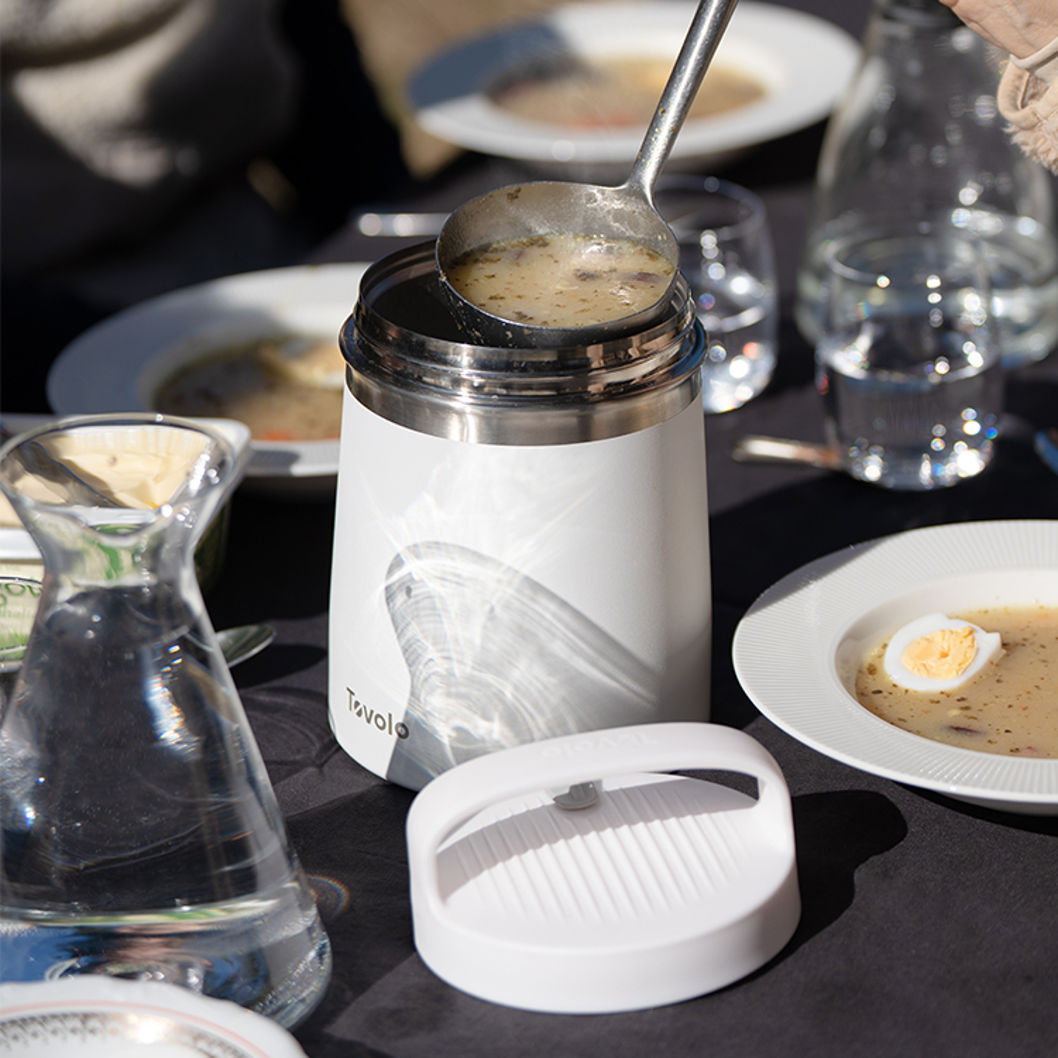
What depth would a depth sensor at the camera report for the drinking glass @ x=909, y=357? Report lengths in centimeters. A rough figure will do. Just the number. 87
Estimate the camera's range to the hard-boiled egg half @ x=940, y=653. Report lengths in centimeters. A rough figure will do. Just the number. 69
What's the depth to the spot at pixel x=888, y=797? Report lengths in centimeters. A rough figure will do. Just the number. 67
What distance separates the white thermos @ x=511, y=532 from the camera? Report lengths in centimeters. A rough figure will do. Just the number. 63
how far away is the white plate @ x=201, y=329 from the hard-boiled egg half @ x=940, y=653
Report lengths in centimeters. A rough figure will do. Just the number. 44
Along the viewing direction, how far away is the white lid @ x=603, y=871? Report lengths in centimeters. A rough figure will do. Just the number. 61
